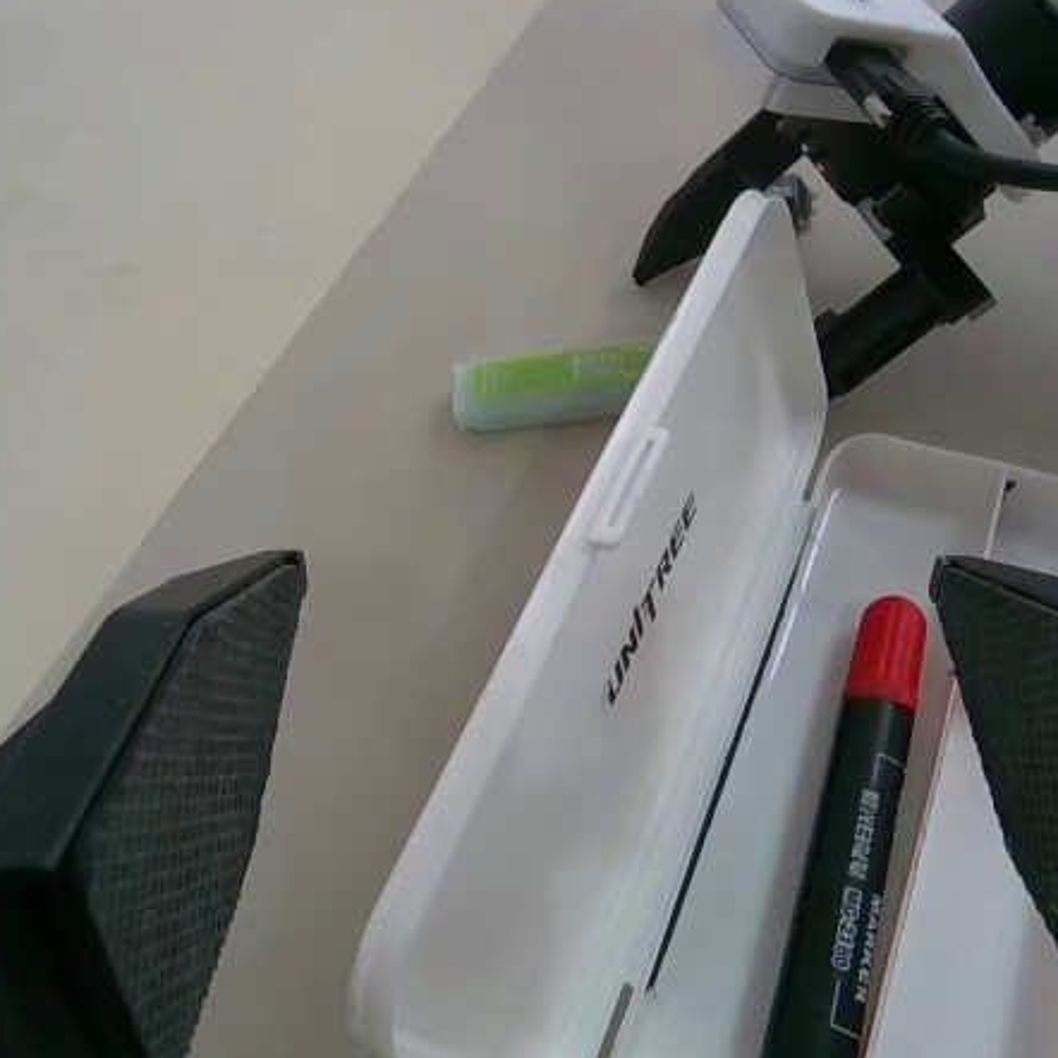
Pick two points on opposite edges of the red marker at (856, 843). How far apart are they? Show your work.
Real size: about 1.7 cm
Edges: (811, 834), (888, 851)
Size in pixels = sqrt((888 - 811)^2 + (851 - 834)^2) = 79 px
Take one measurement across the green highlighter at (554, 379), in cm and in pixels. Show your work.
Real size: about 2.2 cm
Edges: (551, 352), (560, 421)
Size in pixels = sqrt((560 - 551)^2 + (421 - 352)^2) = 70 px
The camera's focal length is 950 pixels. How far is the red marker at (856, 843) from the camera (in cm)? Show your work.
Distance from the camera = focal length * real size / size in pixels = 950 * 1.7 / 79 = 20.4 cm
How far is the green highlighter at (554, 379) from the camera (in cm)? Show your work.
Distance from the camera = focal length * real size / size in pixels = 950 * 2.2 / 70 = 29.9 cm
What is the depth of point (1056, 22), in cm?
23.2
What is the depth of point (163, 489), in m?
0.282
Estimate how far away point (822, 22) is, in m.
0.196
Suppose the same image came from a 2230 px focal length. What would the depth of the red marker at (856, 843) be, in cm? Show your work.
Distance from the camera = focal length * real size / size in pixels = 2230 * 1.7 / 79 = 48.0 cm
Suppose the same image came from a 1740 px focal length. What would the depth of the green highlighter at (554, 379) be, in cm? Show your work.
Distance from the camera = focal length * real size / size in pixels = 1740 * 2.2 / 70 = 54.7 cm
